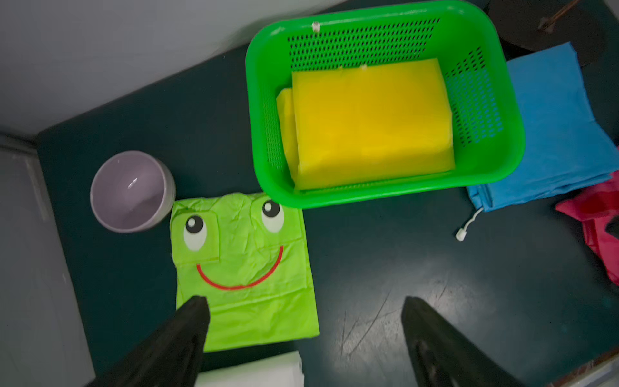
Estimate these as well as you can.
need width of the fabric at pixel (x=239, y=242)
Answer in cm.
Approximately 21.5 centimeters.

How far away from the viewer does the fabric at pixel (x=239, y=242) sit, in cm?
Looks like 35.7 centimeters.

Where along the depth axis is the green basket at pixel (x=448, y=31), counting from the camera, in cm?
It's roughly 33.0 centimeters from the lens.

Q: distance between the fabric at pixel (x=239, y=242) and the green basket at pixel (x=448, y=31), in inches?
I'd say 17.7 inches.

